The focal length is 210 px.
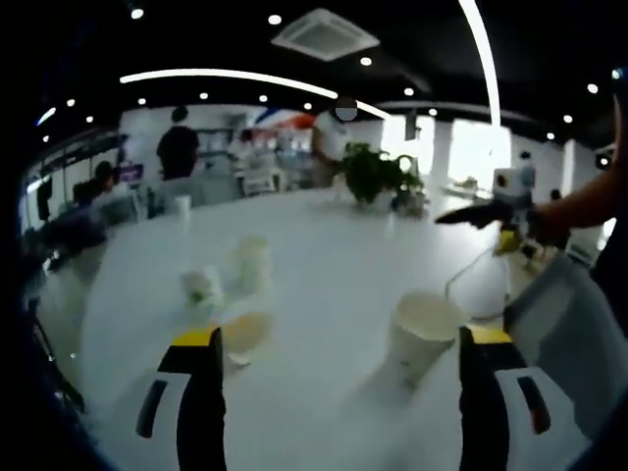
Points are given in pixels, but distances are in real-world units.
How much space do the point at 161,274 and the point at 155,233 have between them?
1.157 ft

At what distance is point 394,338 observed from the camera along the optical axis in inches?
6.66

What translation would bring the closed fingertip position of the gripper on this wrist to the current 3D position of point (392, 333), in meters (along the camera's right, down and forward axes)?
(0.056, 0.034, 0.050)

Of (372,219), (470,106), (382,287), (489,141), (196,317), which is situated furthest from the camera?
(489,141)

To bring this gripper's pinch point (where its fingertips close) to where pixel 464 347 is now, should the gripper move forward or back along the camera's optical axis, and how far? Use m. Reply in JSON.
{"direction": "back", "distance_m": 0.045}

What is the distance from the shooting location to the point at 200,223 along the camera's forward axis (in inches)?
26.01

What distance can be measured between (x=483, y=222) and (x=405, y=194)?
570mm

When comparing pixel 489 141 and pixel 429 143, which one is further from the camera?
pixel 429 143

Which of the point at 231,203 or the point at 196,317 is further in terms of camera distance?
the point at 231,203

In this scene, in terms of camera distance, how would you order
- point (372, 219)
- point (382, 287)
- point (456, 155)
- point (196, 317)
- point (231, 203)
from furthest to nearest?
point (456, 155), point (231, 203), point (372, 219), point (382, 287), point (196, 317)

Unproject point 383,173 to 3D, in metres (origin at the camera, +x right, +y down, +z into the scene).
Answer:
(0.188, -0.265, 0.773)

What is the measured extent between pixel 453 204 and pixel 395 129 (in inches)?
190.08

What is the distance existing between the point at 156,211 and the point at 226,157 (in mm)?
4209

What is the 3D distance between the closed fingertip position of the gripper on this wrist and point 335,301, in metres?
0.215

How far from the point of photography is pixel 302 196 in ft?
3.734

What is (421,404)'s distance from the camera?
160mm

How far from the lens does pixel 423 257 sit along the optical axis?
50.5cm

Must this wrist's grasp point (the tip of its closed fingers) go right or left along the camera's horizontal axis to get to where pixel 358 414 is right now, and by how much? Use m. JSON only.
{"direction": "right", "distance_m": 0.026}

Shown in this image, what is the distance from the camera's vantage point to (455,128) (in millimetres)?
3985

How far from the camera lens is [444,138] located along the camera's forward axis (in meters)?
4.290

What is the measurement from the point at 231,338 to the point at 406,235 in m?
0.580

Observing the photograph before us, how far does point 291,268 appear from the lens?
1.390 ft

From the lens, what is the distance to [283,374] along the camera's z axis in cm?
19.9

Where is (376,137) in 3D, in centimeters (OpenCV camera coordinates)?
(121.5, -304.0, 554.8)

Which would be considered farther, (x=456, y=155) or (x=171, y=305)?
(x=456, y=155)

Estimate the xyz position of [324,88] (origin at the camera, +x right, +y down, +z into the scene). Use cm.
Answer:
(-22.7, -320.5, 354.6)

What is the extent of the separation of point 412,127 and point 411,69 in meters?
1.986
